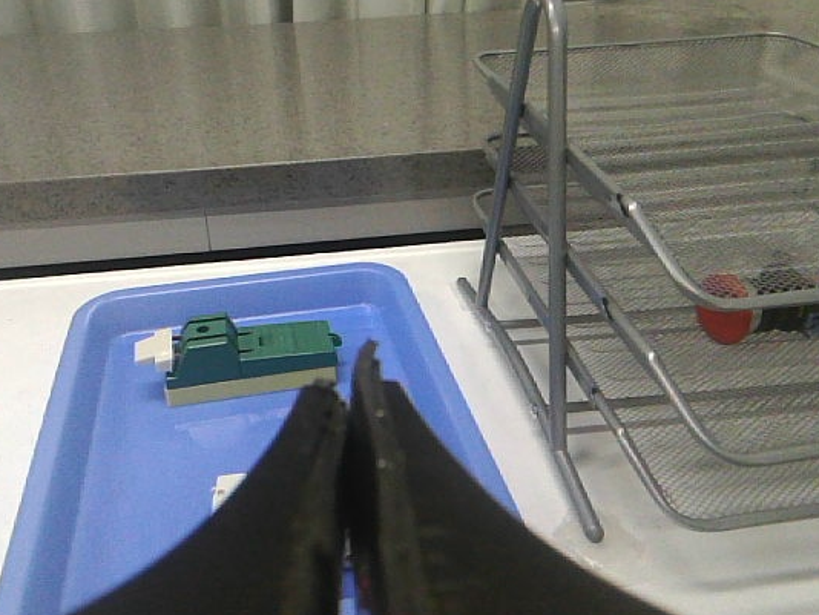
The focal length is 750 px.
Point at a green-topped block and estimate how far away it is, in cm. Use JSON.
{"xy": [218, 361], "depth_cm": 51.6}
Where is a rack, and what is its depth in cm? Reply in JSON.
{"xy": [669, 169], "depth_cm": 47.9}
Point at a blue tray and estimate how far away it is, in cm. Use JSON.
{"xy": [126, 465], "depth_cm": 47.8}
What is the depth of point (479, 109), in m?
0.796
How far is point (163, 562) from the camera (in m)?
0.072
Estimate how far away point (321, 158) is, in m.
0.687
